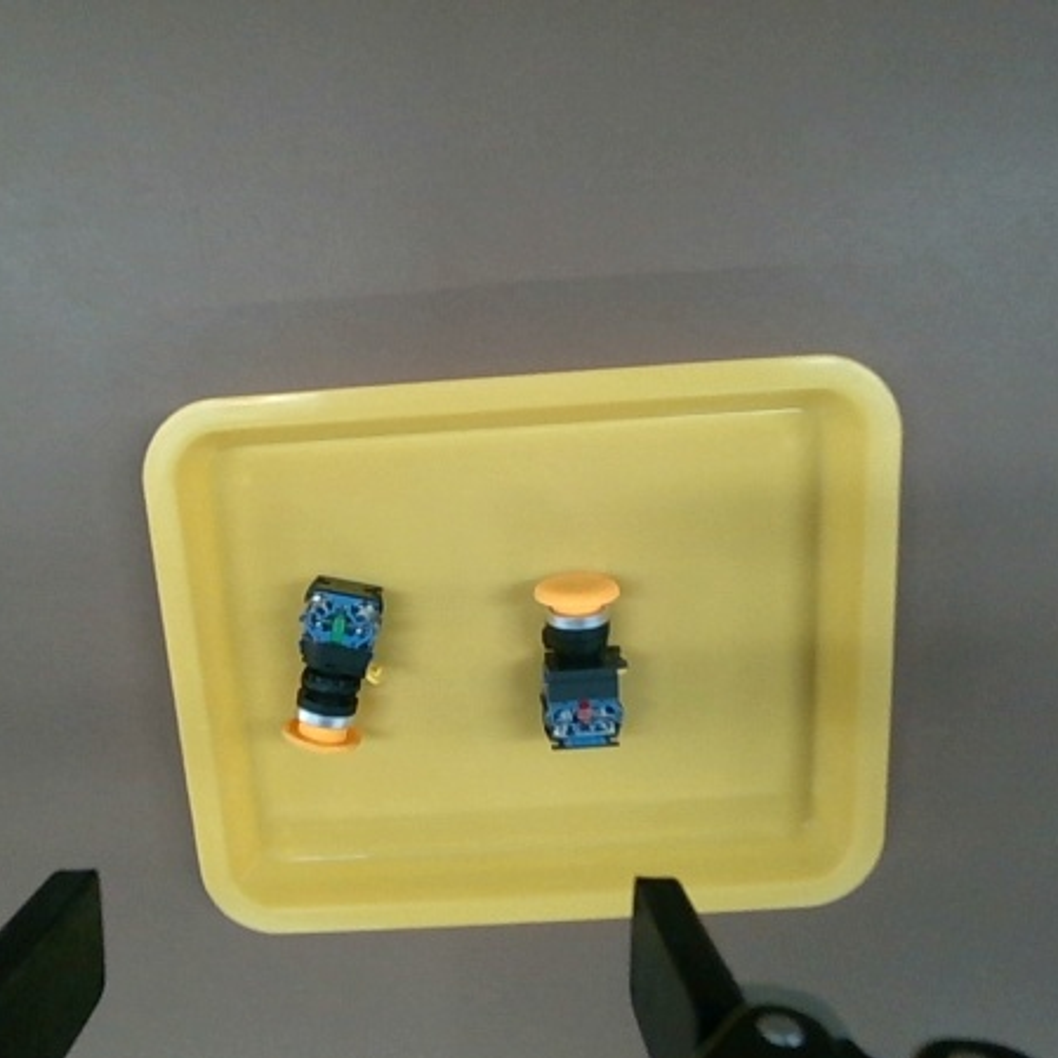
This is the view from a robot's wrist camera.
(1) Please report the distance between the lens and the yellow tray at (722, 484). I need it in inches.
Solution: 16.8 inches
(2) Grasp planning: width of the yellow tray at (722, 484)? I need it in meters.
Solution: 0.331 meters
